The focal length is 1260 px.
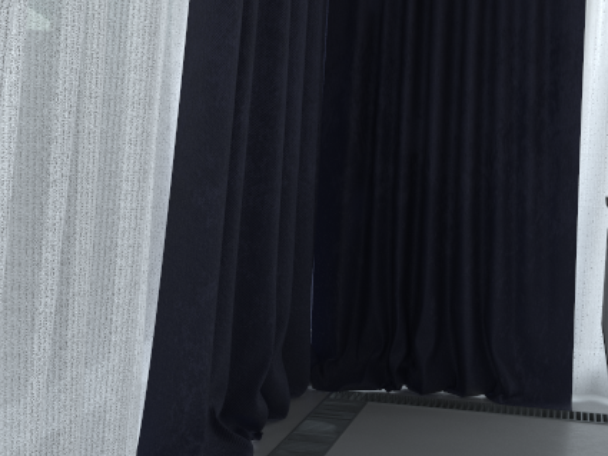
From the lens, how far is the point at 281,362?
2.95m

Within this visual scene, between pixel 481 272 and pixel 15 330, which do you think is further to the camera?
pixel 481 272

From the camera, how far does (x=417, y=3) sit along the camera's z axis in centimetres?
323

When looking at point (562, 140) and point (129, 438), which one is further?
point (562, 140)

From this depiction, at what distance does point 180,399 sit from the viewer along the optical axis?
91.7 inches

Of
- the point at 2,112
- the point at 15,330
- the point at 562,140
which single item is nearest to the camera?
the point at 2,112

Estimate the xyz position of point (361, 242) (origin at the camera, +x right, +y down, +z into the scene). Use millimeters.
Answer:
(154, 37, 3379)

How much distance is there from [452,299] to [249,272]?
80cm

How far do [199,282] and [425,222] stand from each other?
3.44ft

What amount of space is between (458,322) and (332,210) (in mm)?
439

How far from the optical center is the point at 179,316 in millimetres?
2284

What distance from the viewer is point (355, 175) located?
3314mm

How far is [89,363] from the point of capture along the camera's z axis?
1942 millimetres

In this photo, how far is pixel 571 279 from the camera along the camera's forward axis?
3.23 meters

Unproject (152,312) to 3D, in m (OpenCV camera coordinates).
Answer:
(-0.26, 0.14, 2.23)

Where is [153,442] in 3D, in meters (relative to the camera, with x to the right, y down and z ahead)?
(-0.26, 0.37, 2.29)

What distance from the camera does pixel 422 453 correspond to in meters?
2.70

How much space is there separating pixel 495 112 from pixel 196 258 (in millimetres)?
1185

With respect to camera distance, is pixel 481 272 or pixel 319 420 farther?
pixel 481 272

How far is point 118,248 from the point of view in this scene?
6.38 ft

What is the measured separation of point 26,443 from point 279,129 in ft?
3.74

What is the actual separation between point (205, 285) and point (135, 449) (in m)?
0.34

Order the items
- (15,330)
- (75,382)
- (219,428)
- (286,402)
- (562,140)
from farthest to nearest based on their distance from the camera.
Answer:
(562,140) → (286,402) → (219,428) → (75,382) → (15,330)
